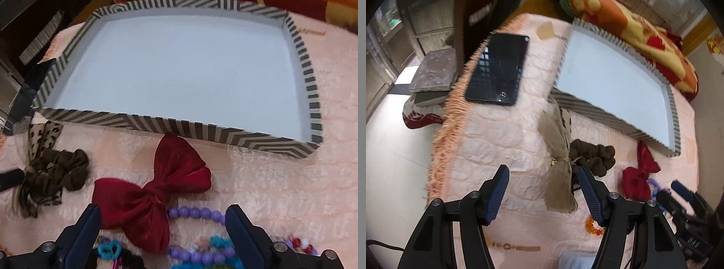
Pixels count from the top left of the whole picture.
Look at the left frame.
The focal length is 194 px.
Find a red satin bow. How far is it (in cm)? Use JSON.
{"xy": [152, 200], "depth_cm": 15.2}
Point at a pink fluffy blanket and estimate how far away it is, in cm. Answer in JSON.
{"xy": [315, 184], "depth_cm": 13.9}
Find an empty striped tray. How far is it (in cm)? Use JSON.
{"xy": [145, 121], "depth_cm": 17.3}
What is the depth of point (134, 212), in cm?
15.0
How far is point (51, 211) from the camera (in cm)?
18.7
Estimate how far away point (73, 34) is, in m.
0.308
